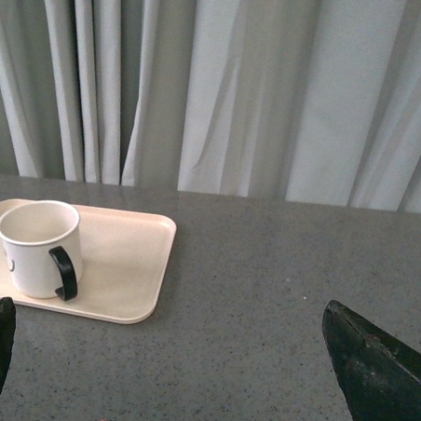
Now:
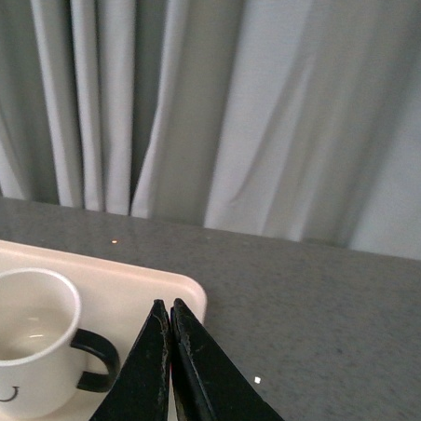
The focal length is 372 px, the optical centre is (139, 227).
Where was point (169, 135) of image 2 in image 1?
[147, 119]
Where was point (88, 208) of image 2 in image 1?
[87, 181]
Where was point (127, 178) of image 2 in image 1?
[117, 155]
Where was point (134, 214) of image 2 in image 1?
[124, 183]
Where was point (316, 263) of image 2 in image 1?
[259, 209]
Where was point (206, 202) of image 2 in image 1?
[178, 171]
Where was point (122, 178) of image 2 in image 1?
[114, 154]
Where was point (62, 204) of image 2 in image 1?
[68, 179]
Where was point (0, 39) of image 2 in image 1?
[23, 53]
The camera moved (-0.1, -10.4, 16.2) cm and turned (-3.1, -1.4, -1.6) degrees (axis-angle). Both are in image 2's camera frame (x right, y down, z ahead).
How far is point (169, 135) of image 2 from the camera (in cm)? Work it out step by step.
In image 1: (147, 119)
Lens distortion: small
With the camera's turn undone = (147, 119) rotated by (3.1, 1.4, 1.6) degrees = (160, 97)
Disparity in y = 97 - 135 = -38 px
Pixels from centre = 97 - 227 = -130 px
Depth = (focal length * move down - pixels from centre * move ahead) / disparity = (372 * (-10.4) - (-130) * 16.2) / (-38) = (-3868.8 - (-2106)) / (-38) = -1762.8 / (-38) = 46.4 cm
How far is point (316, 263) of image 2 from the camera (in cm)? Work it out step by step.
In image 1: (259, 209)
Lens distortion: small
With the camera's turn undone = (259, 209) rotated by (3.1, 1.4, 1.6) degrees = (270, 192)
Disparity in y = 192 - 263 = -71 px
Pixels from centre = 192 - 227 = -35 px
Depth = (focal length * move down - pixels from centre * move ahead) / disparity = (372 * (-10.4) - (-35) * 16.2) / (-71) = (-3868.8 - (-567)) / (-71) = -3301.8 / (-71) = 46.5 cm
